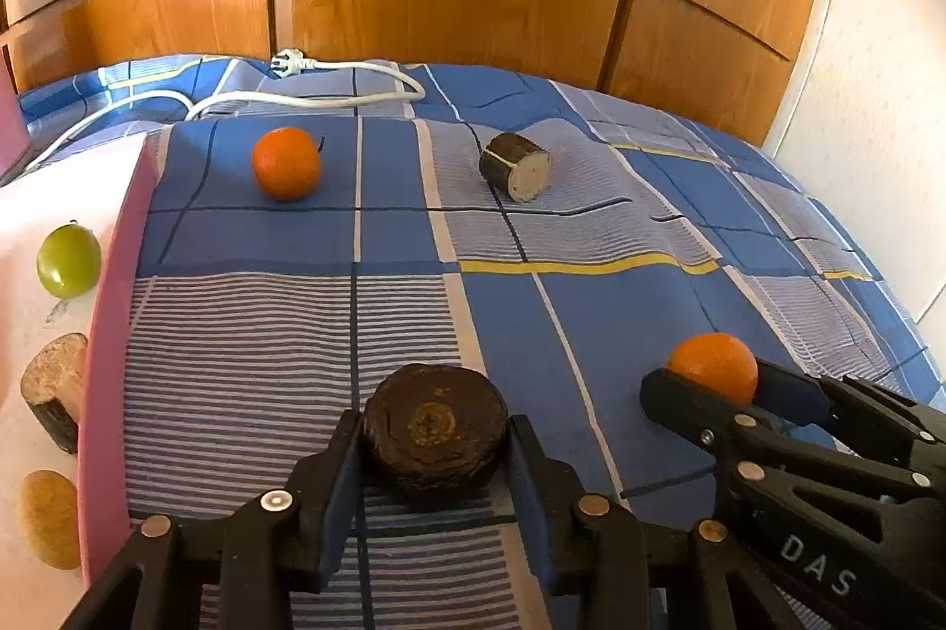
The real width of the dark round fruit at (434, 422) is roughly 3.7 cm.
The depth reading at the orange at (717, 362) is 12.0 cm.
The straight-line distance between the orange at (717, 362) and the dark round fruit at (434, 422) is 10.2 cm.
